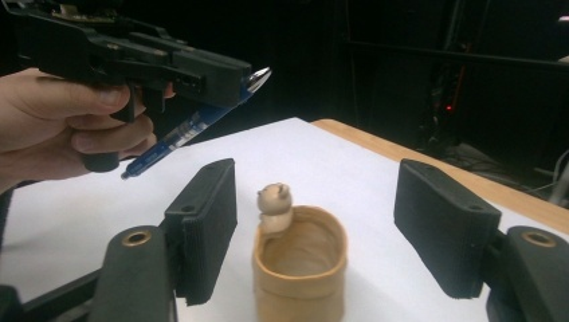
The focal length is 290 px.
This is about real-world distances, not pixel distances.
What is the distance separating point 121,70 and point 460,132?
2267 mm

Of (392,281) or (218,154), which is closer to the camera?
(392,281)

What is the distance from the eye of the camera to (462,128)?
1.98m

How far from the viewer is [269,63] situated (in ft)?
4.49

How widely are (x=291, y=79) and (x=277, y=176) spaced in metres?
1.13

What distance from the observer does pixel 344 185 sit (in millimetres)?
415

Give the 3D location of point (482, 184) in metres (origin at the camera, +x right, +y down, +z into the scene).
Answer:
(0.307, 0.037, 0.449)

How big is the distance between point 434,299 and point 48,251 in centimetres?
37.5

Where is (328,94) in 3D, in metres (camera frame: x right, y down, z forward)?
(0.229, -0.350, 1.542)

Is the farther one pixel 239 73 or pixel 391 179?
pixel 391 179

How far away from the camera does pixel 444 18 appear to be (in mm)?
1819

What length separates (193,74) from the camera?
0.16m

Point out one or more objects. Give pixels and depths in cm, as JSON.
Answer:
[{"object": "pen", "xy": [195, 124], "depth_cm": 18.8}, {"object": "cup", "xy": [301, 267], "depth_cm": 25.2}]

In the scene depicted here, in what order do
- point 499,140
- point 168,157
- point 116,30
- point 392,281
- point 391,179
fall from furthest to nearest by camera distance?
point 499,140
point 168,157
point 391,179
point 392,281
point 116,30

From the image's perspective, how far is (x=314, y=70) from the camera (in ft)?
5.05

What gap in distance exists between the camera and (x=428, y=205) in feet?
0.25

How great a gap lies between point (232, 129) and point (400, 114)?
0.88 m

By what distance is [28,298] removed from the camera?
249 mm
